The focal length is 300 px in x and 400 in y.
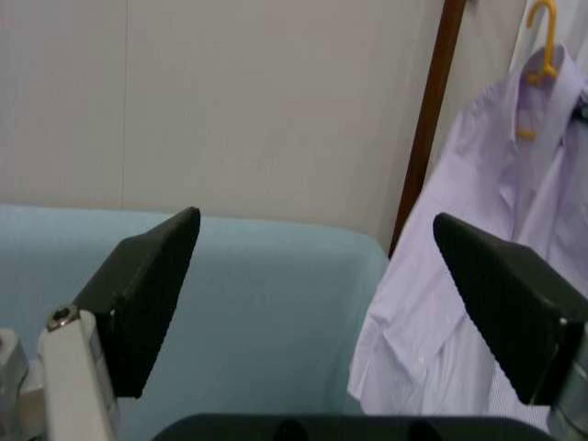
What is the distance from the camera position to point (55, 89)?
0.57 meters

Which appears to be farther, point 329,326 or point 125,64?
point 329,326

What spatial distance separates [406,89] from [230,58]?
0.53 m

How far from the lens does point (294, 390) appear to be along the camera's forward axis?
783 millimetres

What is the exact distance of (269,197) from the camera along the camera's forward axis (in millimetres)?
796

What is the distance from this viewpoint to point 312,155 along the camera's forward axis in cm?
81.6

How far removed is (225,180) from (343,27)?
421 mm

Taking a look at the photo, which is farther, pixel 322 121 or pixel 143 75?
pixel 322 121

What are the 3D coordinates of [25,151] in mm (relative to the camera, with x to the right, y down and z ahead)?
(-518, -105, 575)

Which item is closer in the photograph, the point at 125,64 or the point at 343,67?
the point at 125,64

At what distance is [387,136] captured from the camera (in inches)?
35.28

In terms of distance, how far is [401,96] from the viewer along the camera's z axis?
0.88m

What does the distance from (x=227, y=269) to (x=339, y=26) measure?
1.749ft

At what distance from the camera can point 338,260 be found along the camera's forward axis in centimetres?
77.4

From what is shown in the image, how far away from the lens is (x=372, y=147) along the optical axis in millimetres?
885

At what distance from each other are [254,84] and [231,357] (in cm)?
48.7

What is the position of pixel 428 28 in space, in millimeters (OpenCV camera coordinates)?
(402, -425, 860)

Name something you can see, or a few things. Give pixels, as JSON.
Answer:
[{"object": "hanger hook", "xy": [551, 29]}, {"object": "shirt", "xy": [480, 189]}]
